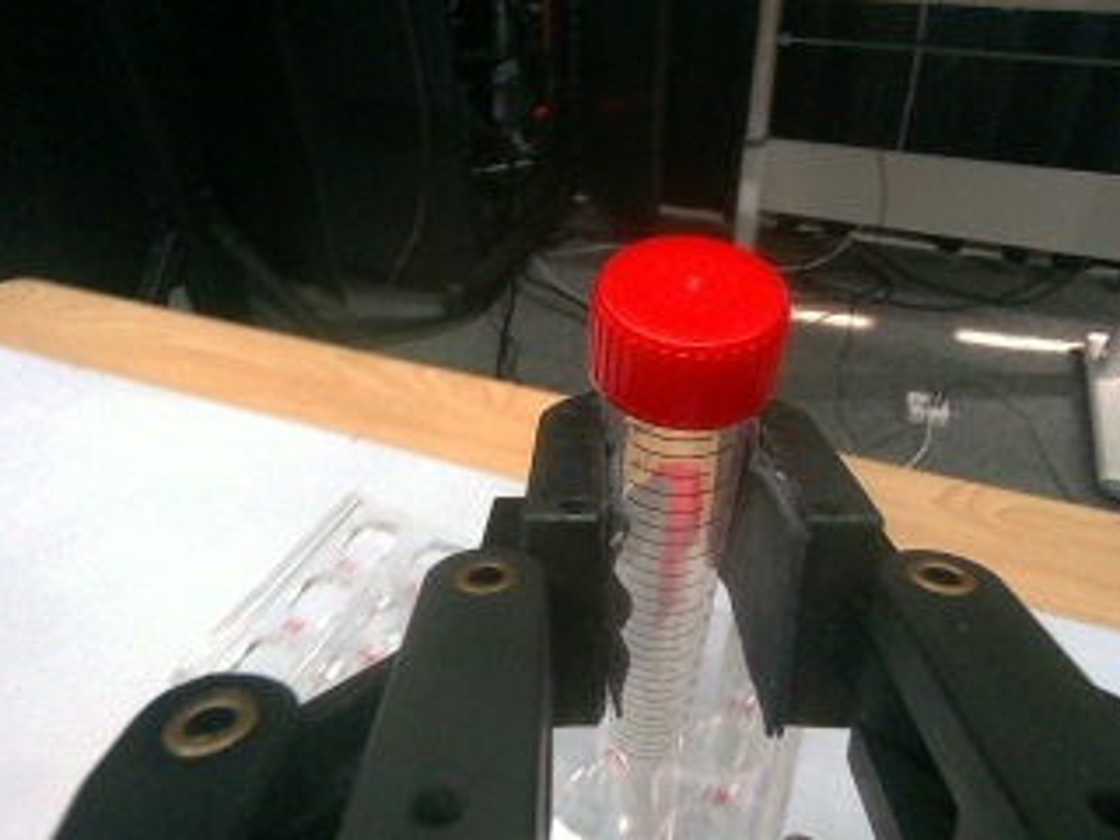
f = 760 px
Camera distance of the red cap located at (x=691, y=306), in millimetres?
It's about 66 millimetres away.

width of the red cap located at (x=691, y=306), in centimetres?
Best guess: 1.7 centimetres.

